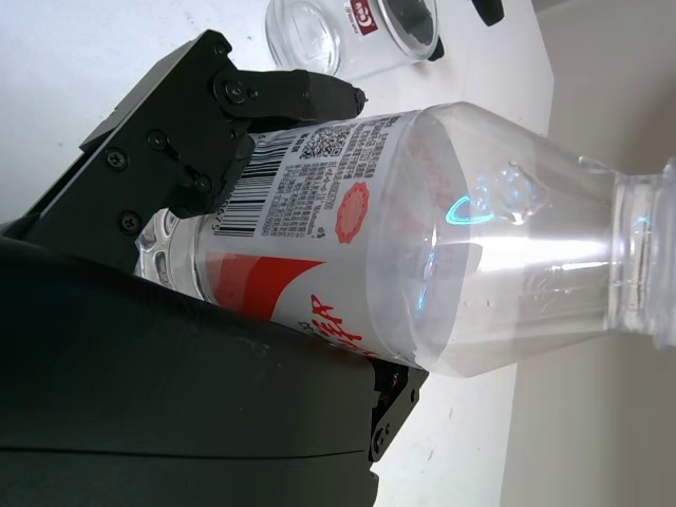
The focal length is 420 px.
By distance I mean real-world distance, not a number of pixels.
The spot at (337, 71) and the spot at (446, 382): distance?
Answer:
approx. 32.7 cm
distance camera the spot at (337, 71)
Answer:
approx. 26.5 cm
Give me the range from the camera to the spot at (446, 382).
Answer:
approx. 43.9 cm
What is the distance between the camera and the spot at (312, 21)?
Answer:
approx. 24.7 cm
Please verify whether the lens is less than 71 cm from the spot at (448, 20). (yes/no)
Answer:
yes
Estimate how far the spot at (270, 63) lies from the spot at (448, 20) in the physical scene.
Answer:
approx. 30.2 cm
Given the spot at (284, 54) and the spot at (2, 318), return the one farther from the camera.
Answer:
the spot at (284, 54)
